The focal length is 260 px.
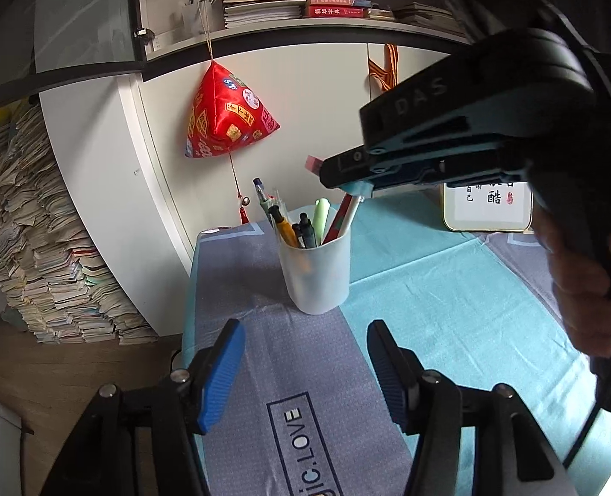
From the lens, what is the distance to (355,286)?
306 millimetres

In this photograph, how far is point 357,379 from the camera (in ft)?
0.699

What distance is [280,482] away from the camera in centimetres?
14.2

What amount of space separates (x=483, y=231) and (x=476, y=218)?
2.9 centimetres

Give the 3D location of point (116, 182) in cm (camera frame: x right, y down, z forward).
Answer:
(-42.2, -15.2, 46.2)

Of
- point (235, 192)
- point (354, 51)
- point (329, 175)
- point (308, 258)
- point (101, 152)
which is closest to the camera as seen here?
point (329, 175)

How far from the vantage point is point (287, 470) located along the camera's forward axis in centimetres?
15.1

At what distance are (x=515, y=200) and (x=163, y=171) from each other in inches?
28.68

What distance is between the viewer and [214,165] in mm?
565

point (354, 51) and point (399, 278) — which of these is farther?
point (354, 51)

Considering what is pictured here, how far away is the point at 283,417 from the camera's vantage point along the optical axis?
0.624ft

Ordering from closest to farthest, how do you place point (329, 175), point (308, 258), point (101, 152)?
point (329, 175) < point (308, 258) < point (101, 152)

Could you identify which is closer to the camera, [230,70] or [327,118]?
[230,70]

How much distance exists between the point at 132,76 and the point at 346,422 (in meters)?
0.689

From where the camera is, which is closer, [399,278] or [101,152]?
[399,278]

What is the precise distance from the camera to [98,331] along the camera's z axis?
815mm

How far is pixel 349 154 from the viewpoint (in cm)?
12.9

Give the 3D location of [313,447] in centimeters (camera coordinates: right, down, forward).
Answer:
(0.6, 16.0, 16.7)

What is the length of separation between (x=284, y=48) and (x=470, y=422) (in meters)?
0.622

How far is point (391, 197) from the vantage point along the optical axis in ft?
1.511

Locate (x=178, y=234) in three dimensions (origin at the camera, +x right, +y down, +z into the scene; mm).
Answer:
(-336, -39, 636)

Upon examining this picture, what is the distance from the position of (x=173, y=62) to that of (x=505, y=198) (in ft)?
2.296

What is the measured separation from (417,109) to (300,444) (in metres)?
0.230
